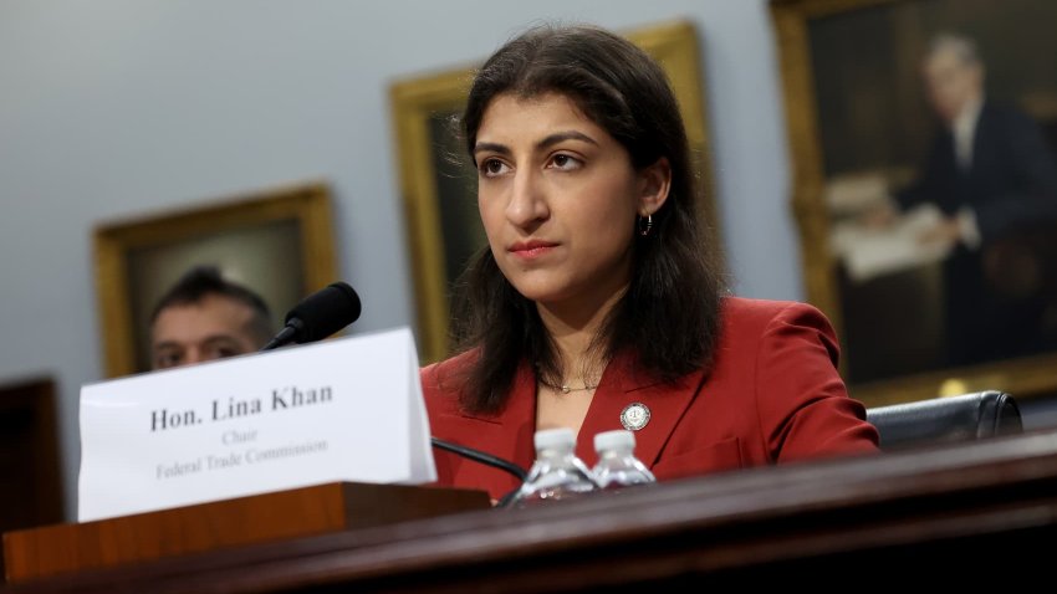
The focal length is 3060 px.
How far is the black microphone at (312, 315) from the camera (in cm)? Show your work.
Edges: (262, 349), (359, 295)
Actual span parallel to the image plane ≈ 18.1 cm
Span in pixels = √((359 − 262)² + (349 − 295)²) = 111 px
Distance from the camera = focal length × actual span / span in pixels = 3060 × 18.1 / 111 = 499.0 cm
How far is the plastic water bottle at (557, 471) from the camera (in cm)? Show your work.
Edges: (518, 488), (598, 488)
Actual span parallel to the image plane ≈ 10.6 cm
Span in pixels = 598 − 518 = 80 px
Distance from the camera = focal length × actual span / span in pixels = 3060 × 10.6 / 80 = 405.4 cm
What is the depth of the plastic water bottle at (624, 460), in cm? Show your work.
Edges: (591, 474), (653, 474)
Actual span parallel to the image plane ≈ 8.2 cm
Span in pixels = 653 − 591 = 62 px
Distance from the camera = focal length × actual span / span in pixels = 3060 × 8.2 / 62 = 404.7 cm
